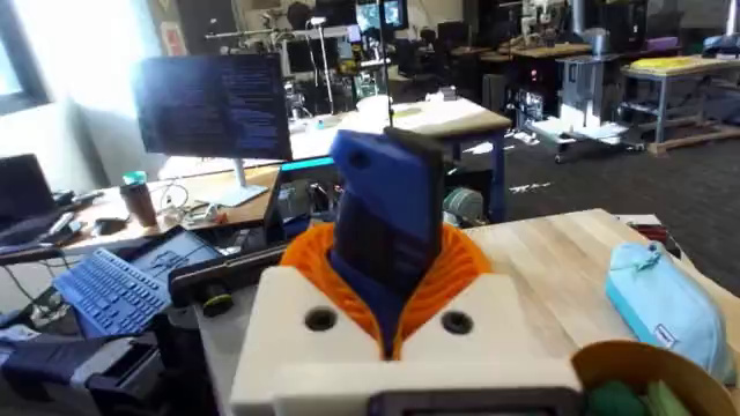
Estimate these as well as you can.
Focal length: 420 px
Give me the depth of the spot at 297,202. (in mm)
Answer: 2624 millimetres.
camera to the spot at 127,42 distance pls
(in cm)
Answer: 281.9 centimetres.
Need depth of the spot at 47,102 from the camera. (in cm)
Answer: 270.4 centimetres.
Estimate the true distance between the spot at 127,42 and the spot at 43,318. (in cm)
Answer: 185.2 centimetres.
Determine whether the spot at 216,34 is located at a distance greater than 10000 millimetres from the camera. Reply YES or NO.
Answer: NO.
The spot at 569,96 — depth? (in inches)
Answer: 165.7 inches.
